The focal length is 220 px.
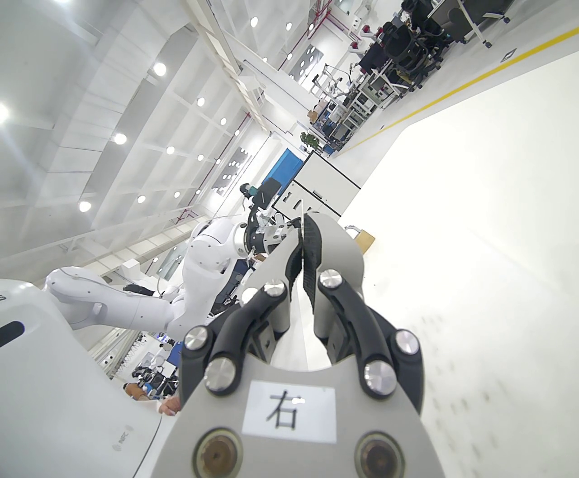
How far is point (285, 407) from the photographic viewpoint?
55 millimetres

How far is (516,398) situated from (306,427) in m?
0.171

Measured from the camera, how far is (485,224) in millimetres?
227

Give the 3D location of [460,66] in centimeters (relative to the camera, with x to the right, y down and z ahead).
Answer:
(211.6, -204.9, 254.9)

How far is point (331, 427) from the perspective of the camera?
50mm

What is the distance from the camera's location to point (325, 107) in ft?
18.135

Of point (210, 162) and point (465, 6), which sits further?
point (210, 162)

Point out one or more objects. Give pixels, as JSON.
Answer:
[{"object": "padlock", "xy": [362, 237]}, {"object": "key", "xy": [306, 228]}]

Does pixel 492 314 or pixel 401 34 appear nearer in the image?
pixel 492 314

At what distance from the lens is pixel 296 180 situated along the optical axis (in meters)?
1.983

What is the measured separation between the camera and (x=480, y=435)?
0.127 metres

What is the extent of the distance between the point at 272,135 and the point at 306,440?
22.541ft

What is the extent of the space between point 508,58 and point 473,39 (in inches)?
64.47

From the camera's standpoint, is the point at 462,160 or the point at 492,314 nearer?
the point at 492,314

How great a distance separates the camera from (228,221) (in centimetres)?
46.2

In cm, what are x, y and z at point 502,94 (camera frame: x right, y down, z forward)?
(33.6, -21.5, 31.8)

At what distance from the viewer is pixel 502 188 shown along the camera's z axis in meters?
0.231

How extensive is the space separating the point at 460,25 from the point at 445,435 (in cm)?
442.1
